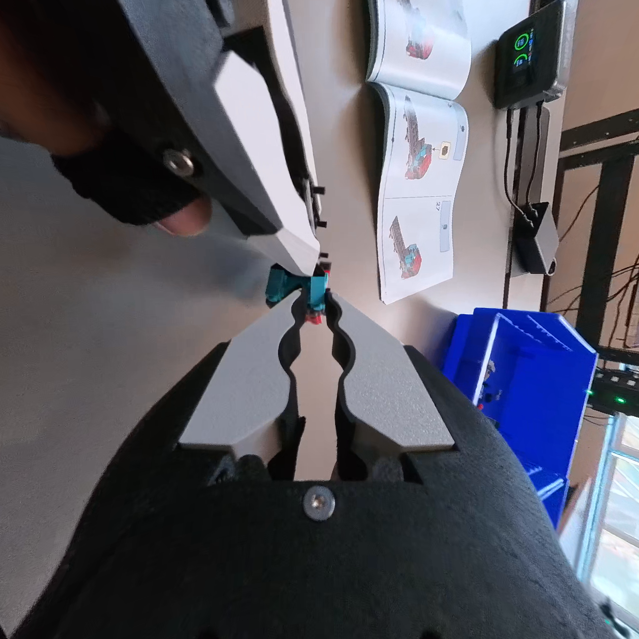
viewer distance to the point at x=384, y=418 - 0.071 metres
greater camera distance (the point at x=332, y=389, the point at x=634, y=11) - the point at x=634, y=11
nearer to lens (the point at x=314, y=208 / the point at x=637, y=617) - the point at x=314, y=208
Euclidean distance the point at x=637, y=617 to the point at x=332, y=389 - 4.048 metres
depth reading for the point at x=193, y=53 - 0.048 metres
